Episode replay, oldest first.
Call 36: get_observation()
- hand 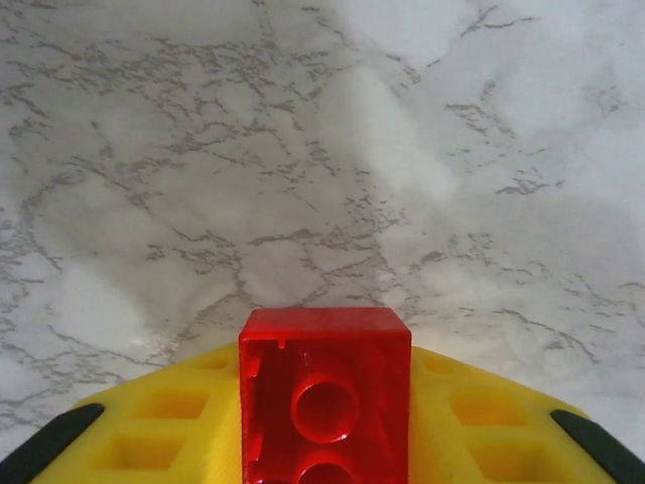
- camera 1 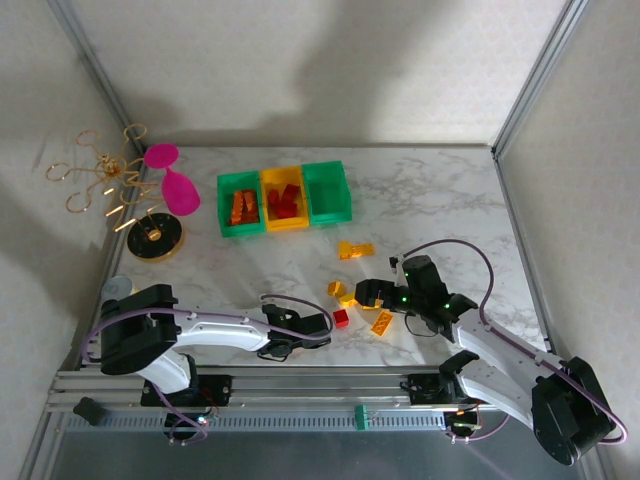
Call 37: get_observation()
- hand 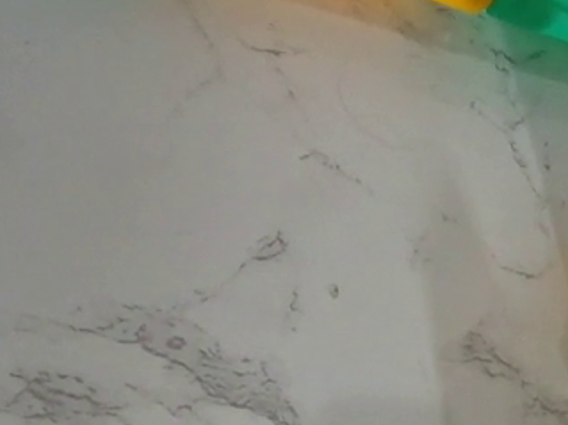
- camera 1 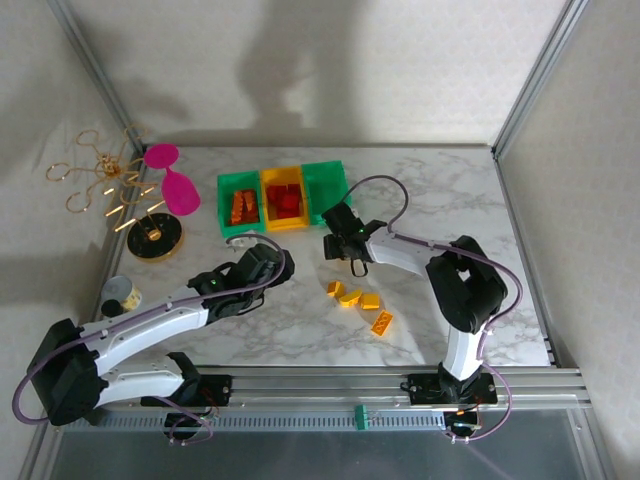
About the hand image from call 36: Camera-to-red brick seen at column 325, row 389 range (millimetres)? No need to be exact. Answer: 74
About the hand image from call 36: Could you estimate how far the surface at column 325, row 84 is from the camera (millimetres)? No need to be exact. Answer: 91
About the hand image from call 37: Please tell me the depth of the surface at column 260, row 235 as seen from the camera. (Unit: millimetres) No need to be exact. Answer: 232
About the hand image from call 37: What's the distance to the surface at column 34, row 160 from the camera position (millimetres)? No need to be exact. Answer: 210
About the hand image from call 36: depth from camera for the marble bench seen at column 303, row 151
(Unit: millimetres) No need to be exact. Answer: 92
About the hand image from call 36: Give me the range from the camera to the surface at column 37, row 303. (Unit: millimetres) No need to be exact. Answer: 90
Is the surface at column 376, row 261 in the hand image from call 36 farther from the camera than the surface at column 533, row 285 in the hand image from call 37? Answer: no
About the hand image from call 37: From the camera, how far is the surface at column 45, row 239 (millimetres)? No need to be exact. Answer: 206
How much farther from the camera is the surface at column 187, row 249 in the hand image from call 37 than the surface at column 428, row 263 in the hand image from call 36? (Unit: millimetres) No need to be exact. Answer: 125
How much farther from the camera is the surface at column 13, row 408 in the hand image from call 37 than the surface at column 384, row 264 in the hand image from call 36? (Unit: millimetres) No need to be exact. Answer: 95
